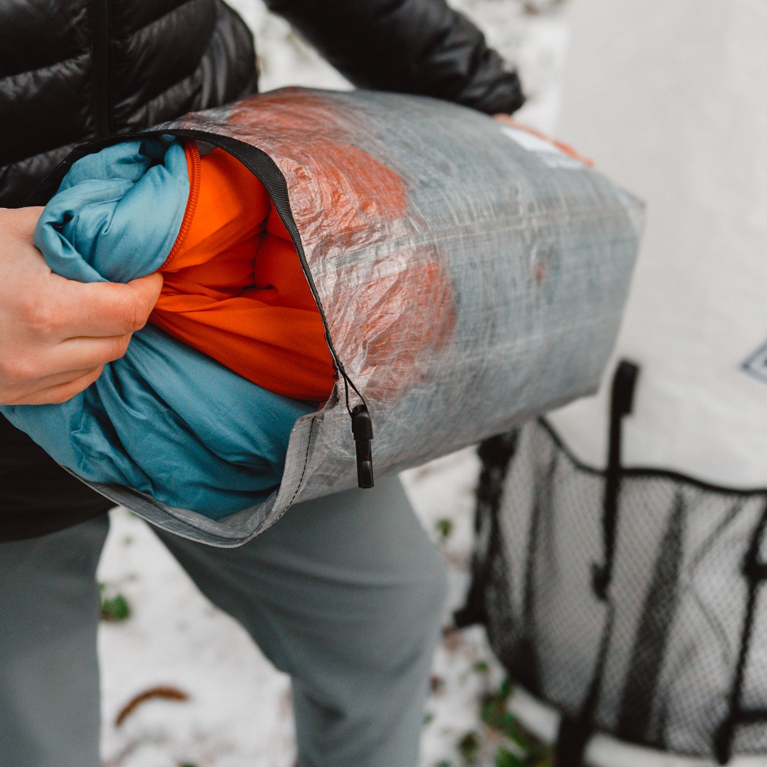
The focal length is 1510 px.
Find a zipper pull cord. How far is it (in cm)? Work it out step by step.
Location: (361, 434)
Edge pixels: (342, 370), (369, 487)
Apparent size = √((369 − 342)² + (487 − 370)²) = 120 px
Real size ≈ 6.1 cm
Depth = focal length × real size / apparent size = 1510 × 6.1 / 120 = 76.8 cm
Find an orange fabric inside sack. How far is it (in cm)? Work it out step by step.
Location: (242, 285)
Edge pixels: (185, 146), (291, 398)
Apparent size = √((291 − 185)² + (398 − 146)²) = 273 px
Real size ≈ 14.6 cm
Depth = focal length × real size / apparent size = 1510 × 14.6 / 273 = 80.8 cm
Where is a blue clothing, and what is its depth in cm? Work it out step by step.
Location: (156, 376)
Edge pixels: (92, 155), (202, 514)
Apparent size = √((202 − 92)² + (514 − 155)²) = 375 px
Real size ≈ 19.8 cm
Depth = focal length × real size / apparent size = 1510 × 19.8 / 375 = 79.7 cm
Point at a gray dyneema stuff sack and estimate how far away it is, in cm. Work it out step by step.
Location: (418, 278)
Edge pixels: (181, 532), (549, 143)
Apparent size = √((549 − 181)² + (532 − 143)²) = 535 px
Real size ≈ 29.9 cm
Depth = focal length × real size / apparent size = 1510 × 29.9 / 535 = 84.4 cm
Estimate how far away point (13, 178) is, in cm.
84.4
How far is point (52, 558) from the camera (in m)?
0.924
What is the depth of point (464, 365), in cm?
84.4
